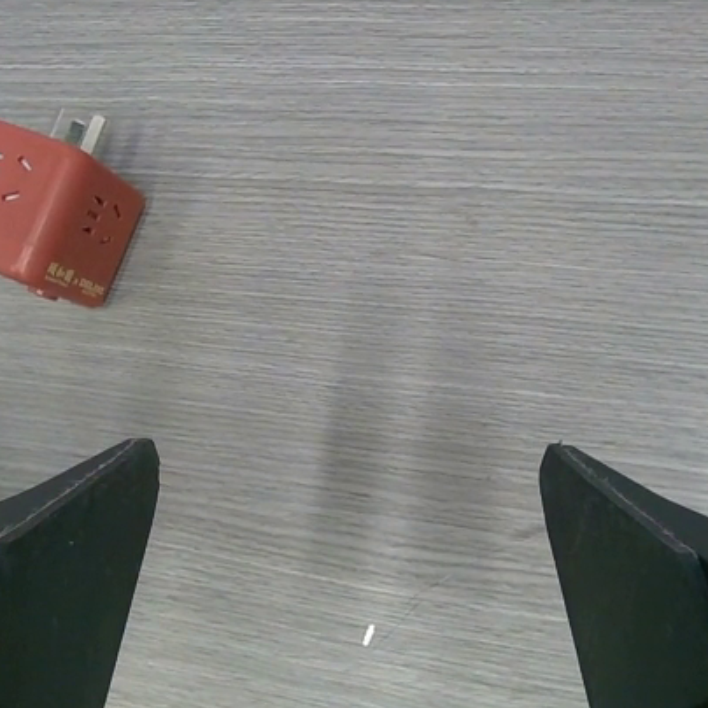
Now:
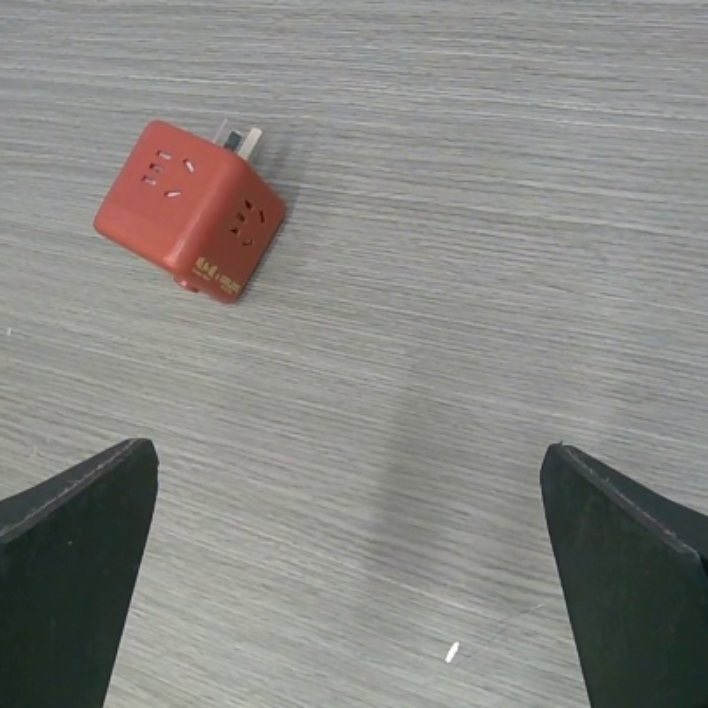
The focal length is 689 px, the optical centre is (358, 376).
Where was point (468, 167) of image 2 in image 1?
[329, 139]
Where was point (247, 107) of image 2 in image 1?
[89, 92]
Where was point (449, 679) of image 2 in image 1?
[369, 661]
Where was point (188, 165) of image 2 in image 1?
[24, 163]
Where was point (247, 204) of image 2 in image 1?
[98, 199]
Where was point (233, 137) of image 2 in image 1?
[75, 127]
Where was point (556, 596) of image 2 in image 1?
[465, 565]
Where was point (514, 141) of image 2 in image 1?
[373, 107]
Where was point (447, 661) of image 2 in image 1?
[365, 645]
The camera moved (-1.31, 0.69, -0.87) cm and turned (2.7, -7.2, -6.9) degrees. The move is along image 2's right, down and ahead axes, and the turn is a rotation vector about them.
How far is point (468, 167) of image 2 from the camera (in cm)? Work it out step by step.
Same point in image 1: (329, 139)
Lens distortion: small
With the camera's turn undone = (329, 139) rotated by (-2.7, 7.2, 6.9) degrees = (442, 177)
Disparity in x = 442 - 468 = -26 px
Pixels from centre = 442 - 358 = 84 px
Depth = (focal length * move right - pixels from centre * move ahead) / disparity = (689 * (-1.31) - 84 * (-0.87)) / (-26) = (-902.59 - (-73.08)) / (-26) = -829.51 / (-26) = 31.9 cm
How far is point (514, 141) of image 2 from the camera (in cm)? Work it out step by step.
Same point in image 1: (373, 107)
Lens distortion: small
With the camera's turn undone = (373, 107) rotated by (-2.7, 7.2, 6.9) degrees = (489, 149)
Disparity in x = 489 - 514 = -25 px
Pixels from centre = 489 - 358 = 131 px
Depth = (focal length * move right - pixels from centre * move ahead) / disparity = (689 * (-1.31) - 131 * (-0.87)) / (-25) = (-902.59 - (-113.97)) / (-25) = -788.62 / (-25) = 31.5 cm
